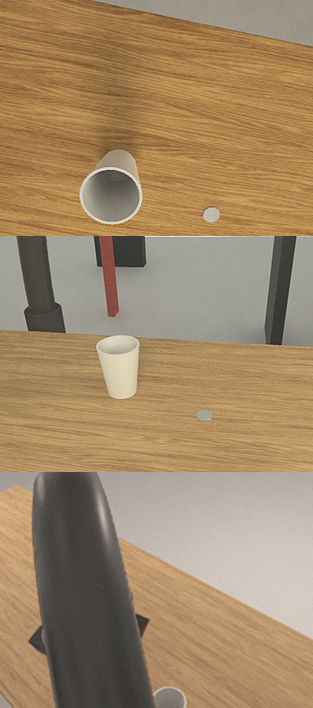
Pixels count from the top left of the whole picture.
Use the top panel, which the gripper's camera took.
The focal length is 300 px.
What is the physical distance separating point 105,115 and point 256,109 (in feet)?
0.65

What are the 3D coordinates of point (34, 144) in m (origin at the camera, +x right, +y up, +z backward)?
(-0.162, -0.035, -0.400)

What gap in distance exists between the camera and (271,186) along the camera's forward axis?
0.42 m

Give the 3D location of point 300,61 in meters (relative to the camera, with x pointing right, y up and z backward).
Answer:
(0.180, 0.070, -0.386)

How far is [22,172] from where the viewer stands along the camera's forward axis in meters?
0.41

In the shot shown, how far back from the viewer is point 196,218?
1.412ft

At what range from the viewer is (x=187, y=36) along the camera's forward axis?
1.232 ft

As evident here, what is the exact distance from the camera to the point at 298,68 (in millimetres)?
388

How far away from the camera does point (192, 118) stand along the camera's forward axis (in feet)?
1.31

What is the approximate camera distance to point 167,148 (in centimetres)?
40.6

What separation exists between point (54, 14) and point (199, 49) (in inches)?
7.06

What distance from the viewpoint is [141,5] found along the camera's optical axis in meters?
1.03
